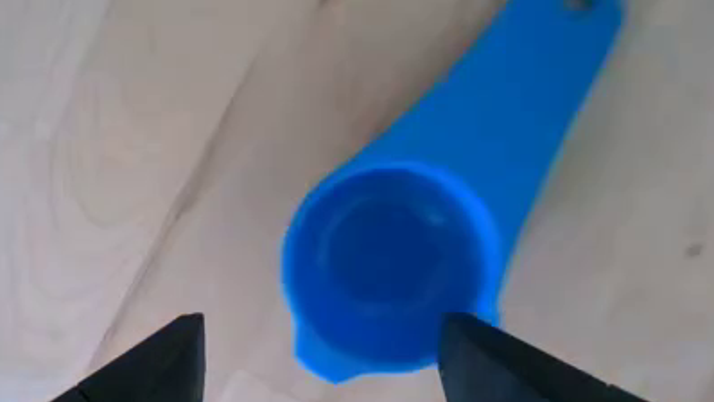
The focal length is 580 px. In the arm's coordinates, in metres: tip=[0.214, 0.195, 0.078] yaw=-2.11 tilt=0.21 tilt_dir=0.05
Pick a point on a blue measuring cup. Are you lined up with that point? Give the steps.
Blue measuring cup: pixel (422, 243)
Spot straight below the gripper: (342, 266)
Offset right in the image ~ 0.024 m
Offset up in the image ~ 0.007 m
Image right, in the arm's axes = (cos(yaw), sin(yaw)) = (cos(-2.11), sin(-2.11)) = (-0.513, -0.858)
Image up, in the arm's axes = (-sin(yaw), cos(yaw)) = (0.858, -0.513)
Move = offset right * image right + offset up * image up = 0.024 * (-0.513, -0.858) + 0.007 * (0.858, -0.513) = (-0.006, -0.024) m
Goal = tip + move = (0.214, 0.195) + (-0.006, -0.024) = (0.208, 0.171) m
Distance to move = sqrt((-0.006)**2 + (-0.024)**2) = 0.025 m
Lined up (within 0.02 m)? 0.025 >= 0.02, so no
